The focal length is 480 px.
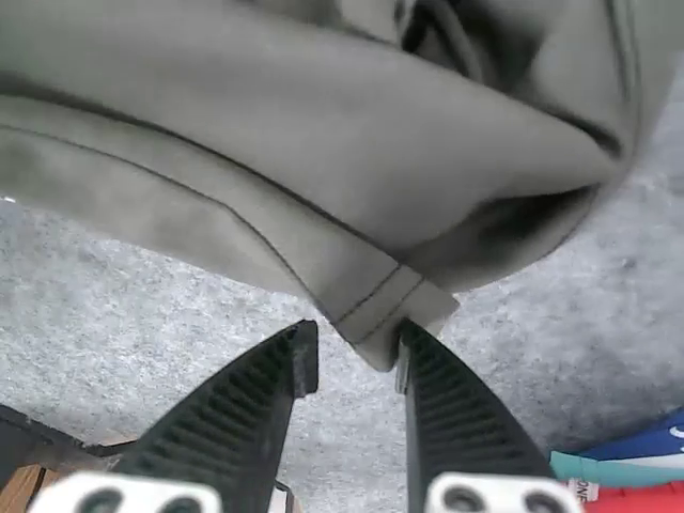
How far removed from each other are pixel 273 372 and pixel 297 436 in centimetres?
14.8

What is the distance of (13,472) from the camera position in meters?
0.253

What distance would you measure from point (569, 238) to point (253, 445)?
12.4cm

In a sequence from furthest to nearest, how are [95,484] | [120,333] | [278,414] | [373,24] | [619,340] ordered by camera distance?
[120,333] → [619,340] → [373,24] → [278,414] → [95,484]

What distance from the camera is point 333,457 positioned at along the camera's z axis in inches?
9.83

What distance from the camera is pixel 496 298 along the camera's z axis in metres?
0.182

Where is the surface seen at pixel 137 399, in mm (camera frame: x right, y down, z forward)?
(-106, 70, 239)

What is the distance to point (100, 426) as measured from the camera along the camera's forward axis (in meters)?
0.256

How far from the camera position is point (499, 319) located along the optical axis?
18.8 cm

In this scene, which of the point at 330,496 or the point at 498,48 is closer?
the point at 498,48

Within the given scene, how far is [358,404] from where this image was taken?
0.225m

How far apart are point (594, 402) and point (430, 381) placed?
14.0 centimetres

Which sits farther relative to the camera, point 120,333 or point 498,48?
point 120,333

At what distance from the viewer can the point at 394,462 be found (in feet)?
0.818

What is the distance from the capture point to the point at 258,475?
8.7 centimetres

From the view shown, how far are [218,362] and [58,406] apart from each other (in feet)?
0.329

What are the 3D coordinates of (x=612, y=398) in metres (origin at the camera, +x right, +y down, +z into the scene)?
(0.111, 0.060, 0.207)

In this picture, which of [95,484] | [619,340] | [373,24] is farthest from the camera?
[619,340]

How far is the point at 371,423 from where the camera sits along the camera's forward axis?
0.762 feet

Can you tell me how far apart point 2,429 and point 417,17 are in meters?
0.279

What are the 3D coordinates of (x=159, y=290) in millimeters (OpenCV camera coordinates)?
(-78, 13, 196)

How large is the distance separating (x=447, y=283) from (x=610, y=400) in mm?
101
